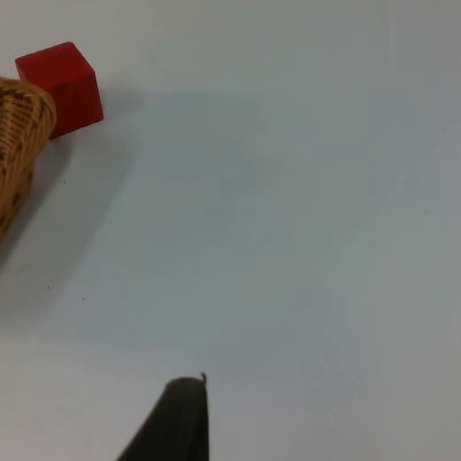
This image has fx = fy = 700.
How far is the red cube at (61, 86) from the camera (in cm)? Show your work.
Real size: about 6.6 cm
Edge pixels: (47, 49), (77, 128)
Size in pixels = sqrt((77 - 47)^2 + (128 - 49)^2) = 85 px
Distance = focal length * real size / size in pixels = 700 * 6.6 / 85 = 54.4 cm
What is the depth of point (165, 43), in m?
0.656
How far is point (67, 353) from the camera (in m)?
0.443
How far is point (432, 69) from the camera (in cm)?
62.6
